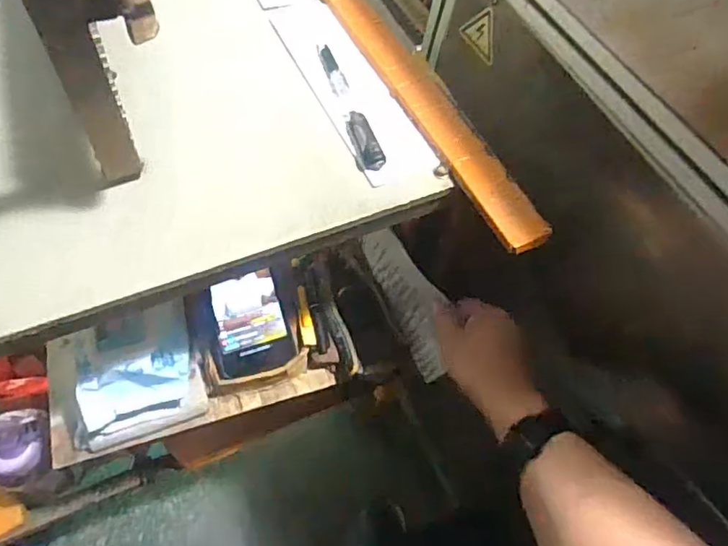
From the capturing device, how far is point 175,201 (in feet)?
1.247

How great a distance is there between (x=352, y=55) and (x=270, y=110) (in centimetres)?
8.8

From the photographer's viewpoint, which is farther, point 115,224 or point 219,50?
point 219,50

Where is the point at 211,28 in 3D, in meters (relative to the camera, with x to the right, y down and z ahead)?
(-0.144, -0.228, 0.475)

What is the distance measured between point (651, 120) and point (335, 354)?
0.352m

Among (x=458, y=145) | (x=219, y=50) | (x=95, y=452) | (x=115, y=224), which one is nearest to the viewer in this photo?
(x=115, y=224)

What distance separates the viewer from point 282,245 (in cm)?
37.6

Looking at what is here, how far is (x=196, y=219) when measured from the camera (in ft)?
1.233

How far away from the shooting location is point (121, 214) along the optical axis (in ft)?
1.216

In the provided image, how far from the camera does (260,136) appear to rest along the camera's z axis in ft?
1.381

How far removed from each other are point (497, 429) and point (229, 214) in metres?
0.270

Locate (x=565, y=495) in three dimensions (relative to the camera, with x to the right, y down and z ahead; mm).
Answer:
(127, 141, 393)

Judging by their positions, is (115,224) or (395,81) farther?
(395,81)

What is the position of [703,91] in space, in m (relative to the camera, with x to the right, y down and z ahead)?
(0.188, -0.104, 0.321)

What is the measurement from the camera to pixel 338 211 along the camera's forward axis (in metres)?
0.388

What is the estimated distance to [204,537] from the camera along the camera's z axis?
3.408 ft

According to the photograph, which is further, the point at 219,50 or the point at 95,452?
the point at 95,452

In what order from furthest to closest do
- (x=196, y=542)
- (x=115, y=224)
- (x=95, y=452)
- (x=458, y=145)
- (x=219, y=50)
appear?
(x=196, y=542) → (x=95, y=452) → (x=219, y=50) → (x=458, y=145) → (x=115, y=224)

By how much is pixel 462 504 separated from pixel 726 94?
84.9 cm

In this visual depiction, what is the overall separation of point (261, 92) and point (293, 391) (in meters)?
0.310

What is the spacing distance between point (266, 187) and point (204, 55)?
0.160 metres

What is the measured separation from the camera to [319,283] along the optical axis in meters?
0.602

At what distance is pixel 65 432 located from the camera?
54.1 cm
